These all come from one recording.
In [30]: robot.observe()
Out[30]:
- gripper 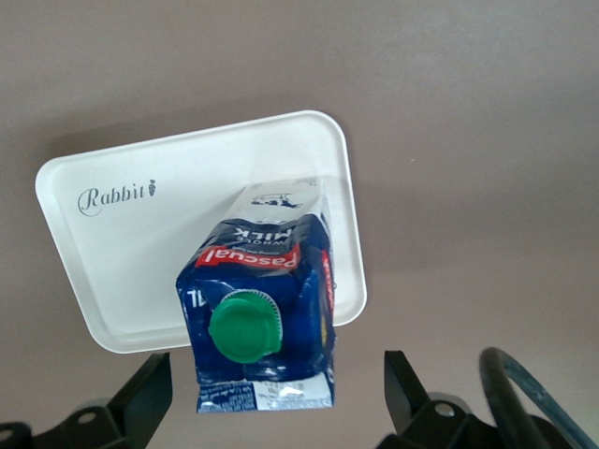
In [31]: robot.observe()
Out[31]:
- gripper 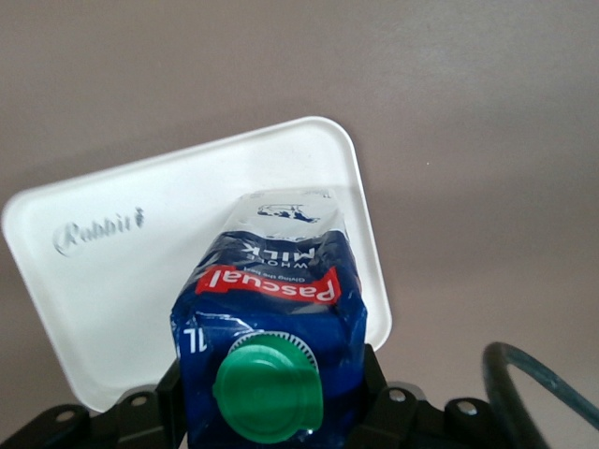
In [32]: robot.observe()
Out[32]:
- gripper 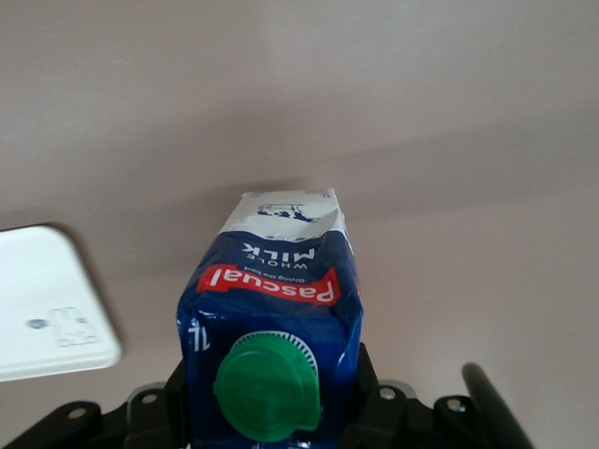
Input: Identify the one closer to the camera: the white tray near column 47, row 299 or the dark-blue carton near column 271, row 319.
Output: The dark-blue carton.
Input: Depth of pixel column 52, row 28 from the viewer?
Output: Roughly 0.357 metres.
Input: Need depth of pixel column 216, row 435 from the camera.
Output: Roughly 0.112 metres.
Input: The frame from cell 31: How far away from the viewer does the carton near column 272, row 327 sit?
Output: Roughly 0.109 metres.
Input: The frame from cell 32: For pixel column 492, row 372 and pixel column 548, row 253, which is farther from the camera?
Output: Pixel column 492, row 372.
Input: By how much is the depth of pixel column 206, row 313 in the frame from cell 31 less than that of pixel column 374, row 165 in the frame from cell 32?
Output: 0.294 metres.
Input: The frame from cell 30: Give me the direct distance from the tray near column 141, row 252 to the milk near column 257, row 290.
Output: Roughly 0.249 metres.
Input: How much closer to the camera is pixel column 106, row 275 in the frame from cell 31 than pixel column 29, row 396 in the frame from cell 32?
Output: 0.242 metres.
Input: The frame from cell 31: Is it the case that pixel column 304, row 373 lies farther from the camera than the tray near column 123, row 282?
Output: No.
